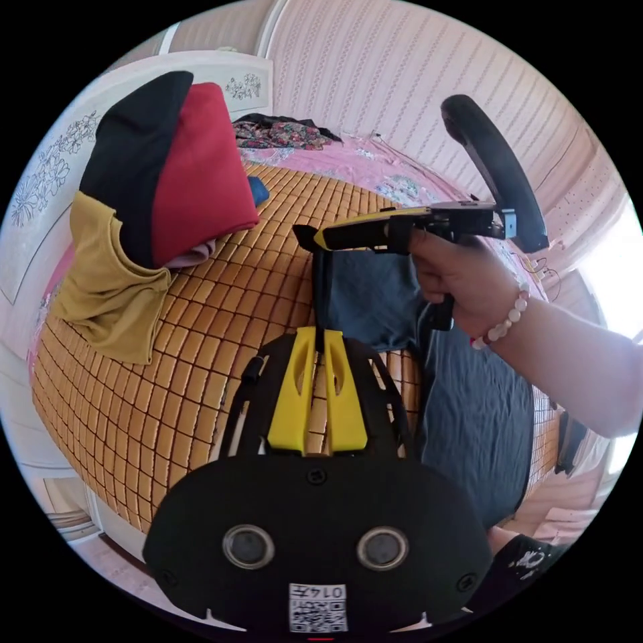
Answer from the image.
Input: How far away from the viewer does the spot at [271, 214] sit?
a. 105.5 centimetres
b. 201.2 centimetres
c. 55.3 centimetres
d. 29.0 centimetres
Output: d
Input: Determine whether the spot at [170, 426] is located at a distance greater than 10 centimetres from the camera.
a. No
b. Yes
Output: b
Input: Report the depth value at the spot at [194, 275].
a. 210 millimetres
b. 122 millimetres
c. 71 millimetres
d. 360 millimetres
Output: a
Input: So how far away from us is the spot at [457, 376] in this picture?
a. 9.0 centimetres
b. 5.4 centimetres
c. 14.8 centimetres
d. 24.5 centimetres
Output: d
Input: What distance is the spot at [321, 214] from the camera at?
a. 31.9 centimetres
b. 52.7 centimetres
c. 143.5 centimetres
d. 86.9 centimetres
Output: a
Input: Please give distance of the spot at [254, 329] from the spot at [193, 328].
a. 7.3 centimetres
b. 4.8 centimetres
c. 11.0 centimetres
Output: a
